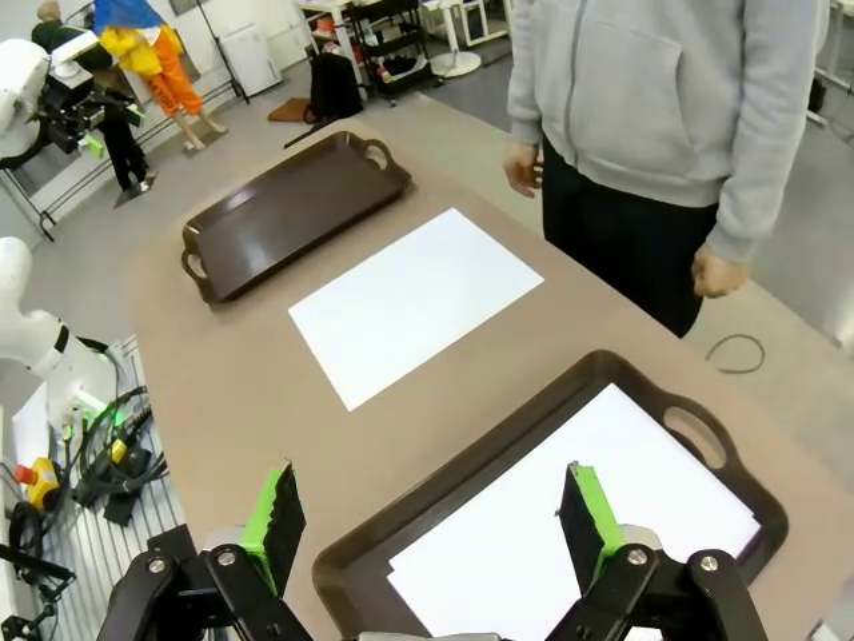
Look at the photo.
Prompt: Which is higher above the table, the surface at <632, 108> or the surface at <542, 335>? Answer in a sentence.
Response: It's the surface at <632, 108>.

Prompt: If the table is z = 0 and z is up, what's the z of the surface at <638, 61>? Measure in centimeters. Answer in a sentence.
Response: It's 22.7 cm up.

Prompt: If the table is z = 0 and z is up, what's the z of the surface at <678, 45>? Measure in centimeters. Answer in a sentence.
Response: It's 25.9 cm up.

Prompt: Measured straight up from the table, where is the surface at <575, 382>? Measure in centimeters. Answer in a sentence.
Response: Its height is 1.7 cm.

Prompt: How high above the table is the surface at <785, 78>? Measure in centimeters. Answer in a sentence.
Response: Its height is 24.9 cm.

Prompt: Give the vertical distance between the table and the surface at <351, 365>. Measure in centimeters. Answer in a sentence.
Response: Its height is 0.0 cm.

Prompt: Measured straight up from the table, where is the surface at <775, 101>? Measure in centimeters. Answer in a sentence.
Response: Its height is 21.7 cm.

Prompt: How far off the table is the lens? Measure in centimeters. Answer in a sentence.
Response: The camera is at 46.5 cm.

